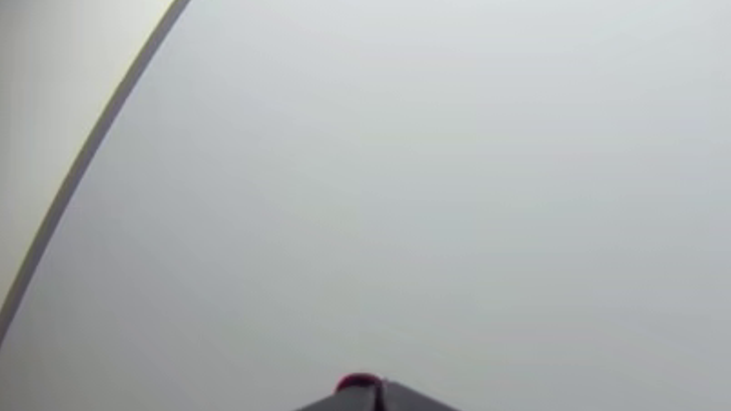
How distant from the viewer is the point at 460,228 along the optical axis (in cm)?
58.4

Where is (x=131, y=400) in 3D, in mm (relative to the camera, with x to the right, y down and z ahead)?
(-252, 207, 617)

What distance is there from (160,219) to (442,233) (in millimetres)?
320

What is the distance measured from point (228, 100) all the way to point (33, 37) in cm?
45.2

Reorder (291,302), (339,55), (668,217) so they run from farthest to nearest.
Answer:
(339,55) > (291,302) > (668,217)

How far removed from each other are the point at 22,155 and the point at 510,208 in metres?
0.673

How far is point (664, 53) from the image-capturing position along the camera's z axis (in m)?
0.586

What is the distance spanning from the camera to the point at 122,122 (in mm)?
756

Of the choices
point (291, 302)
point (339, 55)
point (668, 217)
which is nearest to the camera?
point (668, 217)

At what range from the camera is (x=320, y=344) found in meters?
0.583

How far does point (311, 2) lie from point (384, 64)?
0.141 metres

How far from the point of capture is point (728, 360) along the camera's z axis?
18.45 inches

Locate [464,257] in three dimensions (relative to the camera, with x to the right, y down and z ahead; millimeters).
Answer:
(91, 47, 573)

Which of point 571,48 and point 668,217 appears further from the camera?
point 571,48

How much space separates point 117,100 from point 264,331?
1.320ft

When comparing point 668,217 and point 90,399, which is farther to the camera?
point 90,399

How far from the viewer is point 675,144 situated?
55.0 centimetres

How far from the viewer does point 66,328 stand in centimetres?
67.3

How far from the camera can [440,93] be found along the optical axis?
2.101 feet

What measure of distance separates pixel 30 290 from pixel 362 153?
1.504 feet

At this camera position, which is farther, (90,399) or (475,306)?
(90,399)

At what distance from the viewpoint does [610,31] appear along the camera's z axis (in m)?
0.612

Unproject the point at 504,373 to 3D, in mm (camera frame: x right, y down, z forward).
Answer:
(121, 146, 525)
